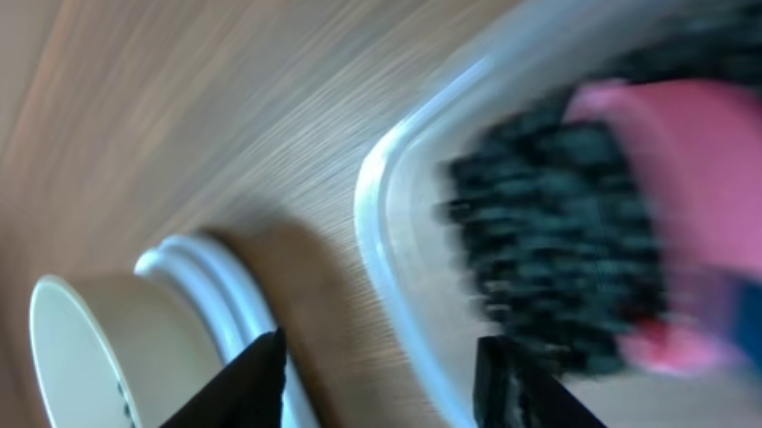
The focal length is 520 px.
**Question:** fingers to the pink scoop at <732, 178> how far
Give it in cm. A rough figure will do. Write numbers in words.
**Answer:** Nine centimetres

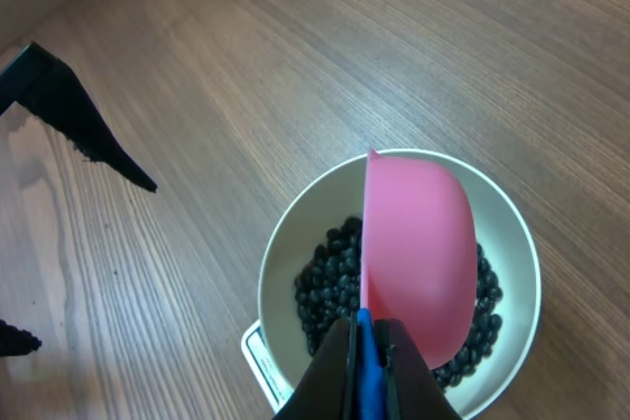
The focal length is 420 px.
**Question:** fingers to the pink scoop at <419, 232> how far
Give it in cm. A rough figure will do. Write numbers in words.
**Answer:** Four centimetres

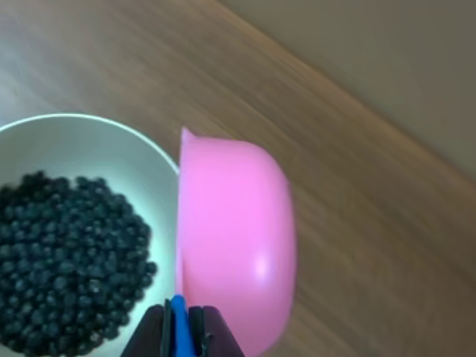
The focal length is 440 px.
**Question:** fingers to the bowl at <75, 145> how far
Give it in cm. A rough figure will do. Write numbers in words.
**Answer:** Twenty-five centimetres

